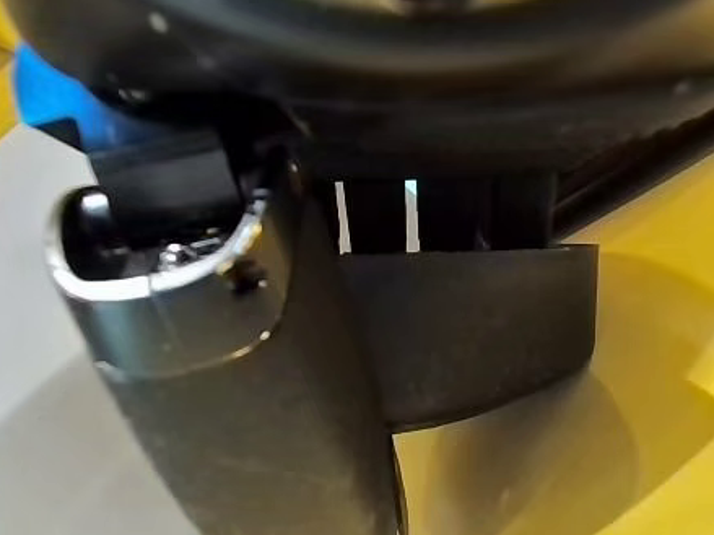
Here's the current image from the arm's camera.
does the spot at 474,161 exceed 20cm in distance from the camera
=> No.
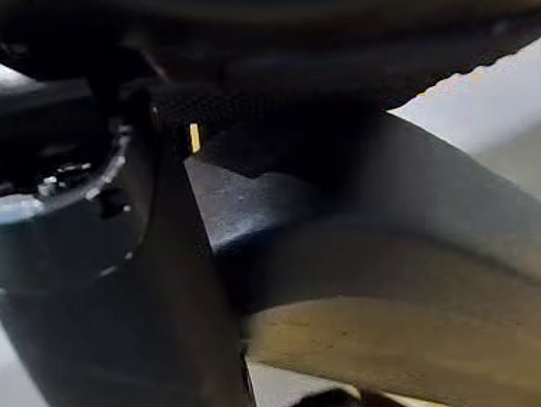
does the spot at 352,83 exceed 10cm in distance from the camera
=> No.
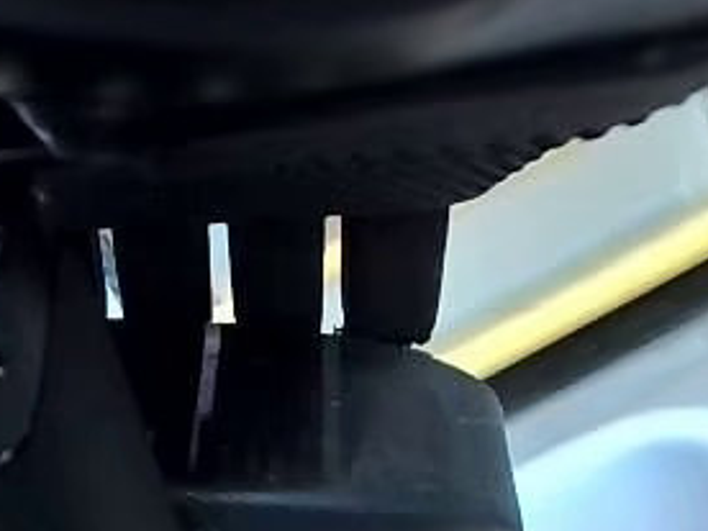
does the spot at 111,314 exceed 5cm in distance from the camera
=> Yes.
